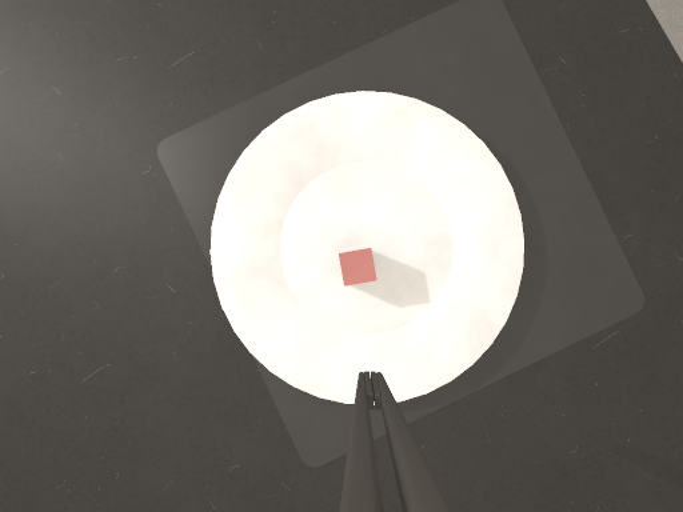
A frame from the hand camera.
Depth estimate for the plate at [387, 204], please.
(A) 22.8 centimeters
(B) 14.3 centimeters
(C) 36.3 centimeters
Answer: A
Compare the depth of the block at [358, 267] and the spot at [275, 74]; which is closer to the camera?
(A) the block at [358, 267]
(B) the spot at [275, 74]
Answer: A
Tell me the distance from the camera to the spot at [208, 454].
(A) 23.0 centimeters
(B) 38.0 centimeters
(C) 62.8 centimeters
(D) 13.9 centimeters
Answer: A
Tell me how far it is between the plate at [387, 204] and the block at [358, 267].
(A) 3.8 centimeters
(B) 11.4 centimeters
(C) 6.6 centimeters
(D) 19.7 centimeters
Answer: C
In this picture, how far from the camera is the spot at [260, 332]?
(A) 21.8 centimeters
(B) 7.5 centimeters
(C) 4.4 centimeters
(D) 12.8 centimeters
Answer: A
